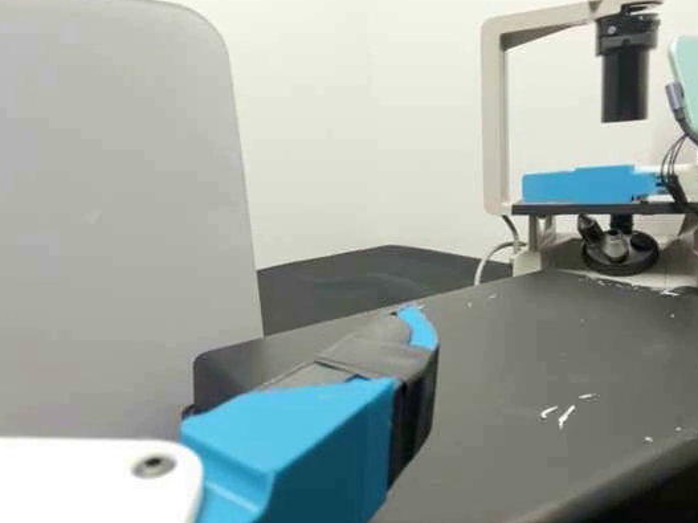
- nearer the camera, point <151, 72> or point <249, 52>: point <151, 72>
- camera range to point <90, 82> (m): 0.366
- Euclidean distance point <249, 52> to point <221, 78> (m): 0.956
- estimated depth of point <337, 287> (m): 1.192
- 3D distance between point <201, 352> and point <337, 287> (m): 0.770
